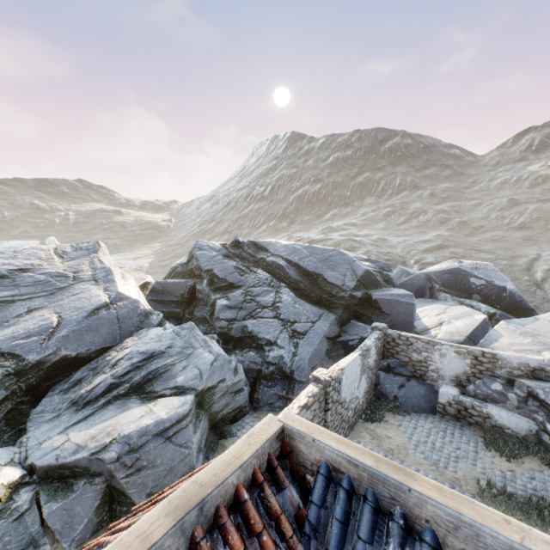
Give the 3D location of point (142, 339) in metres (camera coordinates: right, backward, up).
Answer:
(-5.78, -11.98, -2.83)

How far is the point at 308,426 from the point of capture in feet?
7.94

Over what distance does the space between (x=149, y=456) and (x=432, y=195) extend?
76.6 m

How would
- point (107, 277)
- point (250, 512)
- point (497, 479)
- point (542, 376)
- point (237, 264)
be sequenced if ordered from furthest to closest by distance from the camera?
point (237, 264)
point (107, 277)
point (542, 376)
point (497, 479)
point (250, 512)

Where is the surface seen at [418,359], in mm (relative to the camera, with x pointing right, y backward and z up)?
(6646, -12773, -3932)

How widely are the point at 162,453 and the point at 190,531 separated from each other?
7723 millimetres

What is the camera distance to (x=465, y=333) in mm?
14008

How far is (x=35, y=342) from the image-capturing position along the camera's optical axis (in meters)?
10.1

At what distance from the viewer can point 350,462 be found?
2094mm

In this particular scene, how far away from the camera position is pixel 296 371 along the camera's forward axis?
1216cm

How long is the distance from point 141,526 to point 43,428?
10.4m

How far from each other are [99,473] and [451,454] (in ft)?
37.0

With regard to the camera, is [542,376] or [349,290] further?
[349,290]

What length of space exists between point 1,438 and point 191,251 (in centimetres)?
1281

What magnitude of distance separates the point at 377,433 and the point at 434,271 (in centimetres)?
1414

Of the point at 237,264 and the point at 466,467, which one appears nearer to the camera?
the point at 466,467

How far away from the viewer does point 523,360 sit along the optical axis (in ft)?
35.1

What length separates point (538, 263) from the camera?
35.4 m

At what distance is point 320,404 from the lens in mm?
8414

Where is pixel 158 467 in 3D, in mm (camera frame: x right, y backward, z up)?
(-3306, -7809, -5478)

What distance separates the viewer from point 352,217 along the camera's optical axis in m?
70.1

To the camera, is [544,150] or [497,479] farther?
[544,150]

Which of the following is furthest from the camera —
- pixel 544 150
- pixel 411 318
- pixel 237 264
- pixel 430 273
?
pixel 544 150
